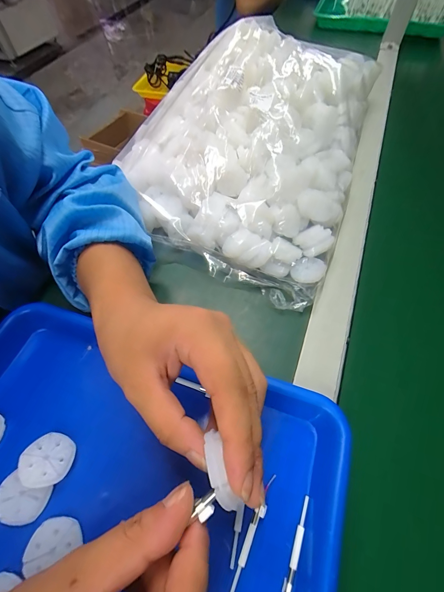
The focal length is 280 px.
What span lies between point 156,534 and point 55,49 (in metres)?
2.84

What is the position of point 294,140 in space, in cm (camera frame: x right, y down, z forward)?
(9.2, -19.8, 35.5)

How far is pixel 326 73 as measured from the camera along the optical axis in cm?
39.8

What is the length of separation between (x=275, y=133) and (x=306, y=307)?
0.22m

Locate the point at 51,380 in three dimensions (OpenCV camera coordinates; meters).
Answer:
(-0.167, 0.083, 0.274)

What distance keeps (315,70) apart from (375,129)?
0.18 m

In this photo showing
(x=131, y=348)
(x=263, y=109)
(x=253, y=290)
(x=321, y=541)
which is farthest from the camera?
(x=263, y=109)

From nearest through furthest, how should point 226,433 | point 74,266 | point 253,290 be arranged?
point 226,433
point 74,266
point 253,290

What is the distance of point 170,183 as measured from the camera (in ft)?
1.14

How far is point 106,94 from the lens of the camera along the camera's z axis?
162.9cm

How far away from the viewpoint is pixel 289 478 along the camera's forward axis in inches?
8.81

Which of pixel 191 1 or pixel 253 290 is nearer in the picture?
pixel 253 290

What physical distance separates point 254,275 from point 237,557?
0.784 feet

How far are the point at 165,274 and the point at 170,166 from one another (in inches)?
5.21

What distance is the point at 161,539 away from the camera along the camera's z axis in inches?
5.05

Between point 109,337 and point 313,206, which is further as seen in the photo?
point 313,206

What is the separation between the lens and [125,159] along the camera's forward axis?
0.38 meters

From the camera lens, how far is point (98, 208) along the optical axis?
26.0cm

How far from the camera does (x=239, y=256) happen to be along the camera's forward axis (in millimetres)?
314

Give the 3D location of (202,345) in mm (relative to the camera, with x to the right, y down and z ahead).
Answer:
(-11, 27, 154)

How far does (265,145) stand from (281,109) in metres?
0.07

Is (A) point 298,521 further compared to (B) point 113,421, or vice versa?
(B) point 113,421

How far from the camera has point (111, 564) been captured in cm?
12.4
